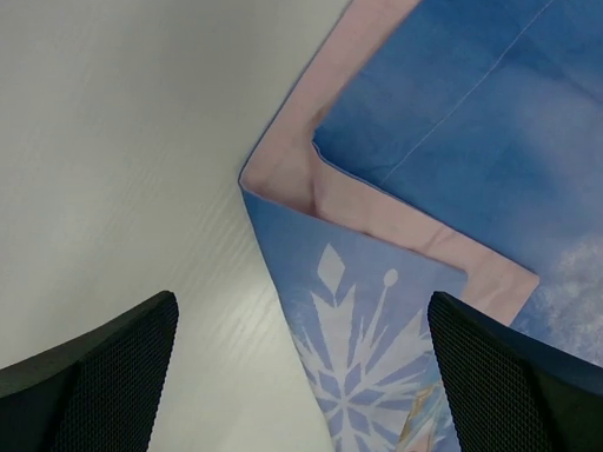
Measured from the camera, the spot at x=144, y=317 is 11.9 cm away.
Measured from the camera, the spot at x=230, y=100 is 24.6 cm away.
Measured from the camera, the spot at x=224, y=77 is 24.4 cm away.
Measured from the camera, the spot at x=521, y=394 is 8.6 cm away.
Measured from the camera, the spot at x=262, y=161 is 25.2 cm away.
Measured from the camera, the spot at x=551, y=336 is 27.3 cm away.
